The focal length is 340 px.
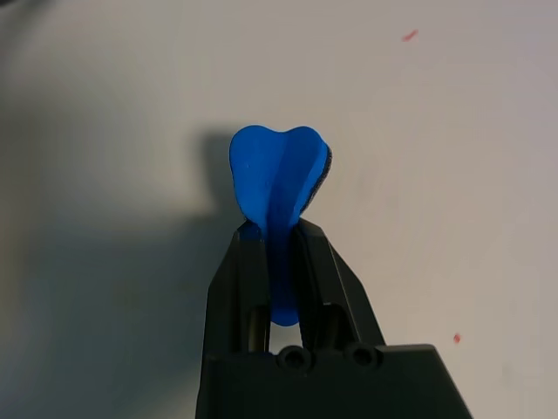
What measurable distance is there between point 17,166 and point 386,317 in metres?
0.182

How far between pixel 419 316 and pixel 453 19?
161 mm

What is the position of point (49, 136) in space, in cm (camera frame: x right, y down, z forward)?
(-10.1, -3.2, 15.2)

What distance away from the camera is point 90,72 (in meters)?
0.158

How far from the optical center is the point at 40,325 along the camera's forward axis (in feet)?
0.474

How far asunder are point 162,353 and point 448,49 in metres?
0.211

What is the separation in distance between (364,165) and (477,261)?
0.076 metres

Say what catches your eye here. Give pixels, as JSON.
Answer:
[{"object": "eraser", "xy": [276, 179]}]

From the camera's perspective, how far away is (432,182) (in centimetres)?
17.5

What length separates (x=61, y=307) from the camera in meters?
0.146

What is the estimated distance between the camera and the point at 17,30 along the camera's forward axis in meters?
0.155

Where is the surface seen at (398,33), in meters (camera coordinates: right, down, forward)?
(0.066, -0.093, 0.181)

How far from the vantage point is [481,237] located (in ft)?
0.576

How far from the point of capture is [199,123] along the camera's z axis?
160 millimetres

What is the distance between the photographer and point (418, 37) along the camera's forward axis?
18.3 centimetres
